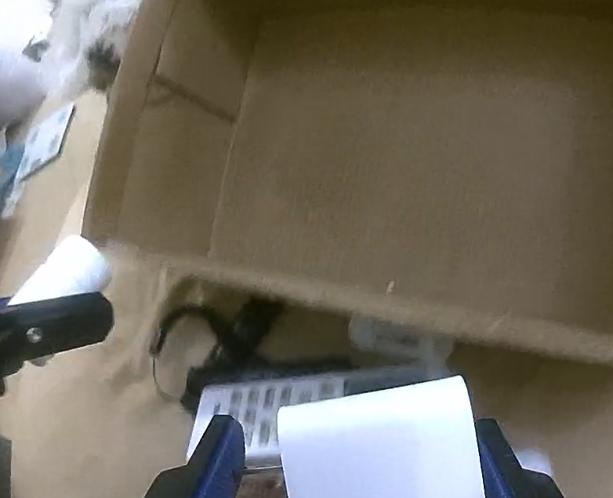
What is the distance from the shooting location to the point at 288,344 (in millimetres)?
255

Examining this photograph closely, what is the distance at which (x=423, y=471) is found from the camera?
9.1cm

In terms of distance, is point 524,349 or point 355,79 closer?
point 524,349

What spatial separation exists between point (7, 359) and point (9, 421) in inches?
11.72

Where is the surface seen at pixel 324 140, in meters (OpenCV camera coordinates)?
(0.010, -0.065, 0.287)

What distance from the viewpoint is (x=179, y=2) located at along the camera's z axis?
25.4 centimetres

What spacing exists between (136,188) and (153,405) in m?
0.128

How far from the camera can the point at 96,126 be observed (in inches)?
54.42

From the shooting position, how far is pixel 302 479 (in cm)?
9.4

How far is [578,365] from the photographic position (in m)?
0.192

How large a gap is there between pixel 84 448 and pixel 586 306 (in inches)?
12.37

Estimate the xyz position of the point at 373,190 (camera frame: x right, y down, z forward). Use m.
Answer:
(0.037, -0.033, 0.267)

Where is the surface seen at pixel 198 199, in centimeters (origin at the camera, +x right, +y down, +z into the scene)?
(-6.8, -3.2, 30.0)

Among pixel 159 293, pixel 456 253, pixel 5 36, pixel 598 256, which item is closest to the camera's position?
pixel 598 256

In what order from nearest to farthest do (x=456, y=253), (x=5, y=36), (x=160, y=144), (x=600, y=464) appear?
(x=600, y=464) < (x=456, y=253) < (x=160, y=144) < (x=5, y=36)

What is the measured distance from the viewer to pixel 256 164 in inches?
12.11

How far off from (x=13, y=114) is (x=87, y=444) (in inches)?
76.88

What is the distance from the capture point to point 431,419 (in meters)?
0.095

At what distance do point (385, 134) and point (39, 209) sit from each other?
54.43 inches

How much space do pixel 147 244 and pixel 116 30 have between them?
0.199 m

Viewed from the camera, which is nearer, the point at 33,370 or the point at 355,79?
the point at 355,79

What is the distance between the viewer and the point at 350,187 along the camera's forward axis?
0.899ft

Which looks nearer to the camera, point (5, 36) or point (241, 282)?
point (241, 282)
